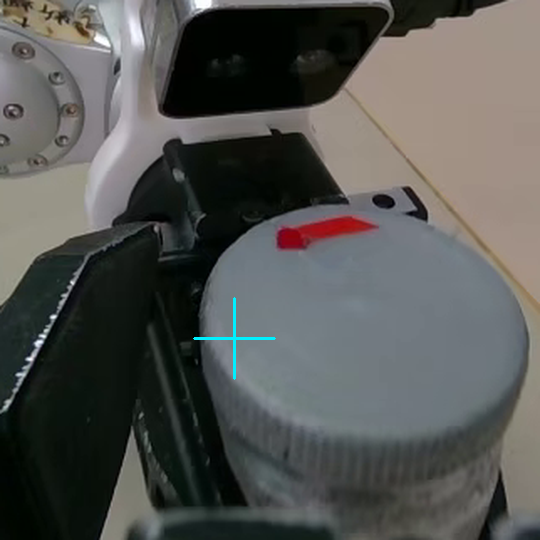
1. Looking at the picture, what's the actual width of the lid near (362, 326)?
5 cm
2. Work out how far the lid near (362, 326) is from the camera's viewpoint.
9 cm
